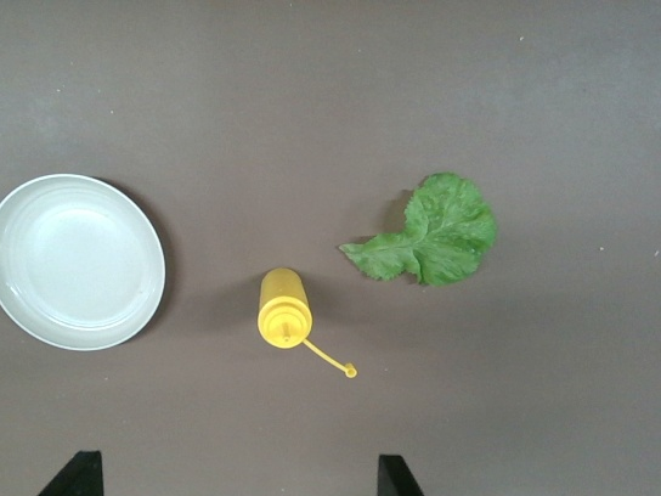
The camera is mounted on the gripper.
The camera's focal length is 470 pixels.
If the image's left-right axis were reversed, which side of the green lettuce leaf would the yellow squeeze bottle at x=284, y=306 be on: right or left? Answer in JSON.

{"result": "right"}

A horizontal scan of the image sees the yellow squeeze bottle at x=284, y=306 before the green lettuce leaf. At which edge, right or left, does the scan finish? Answer in JSON.

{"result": "right"}

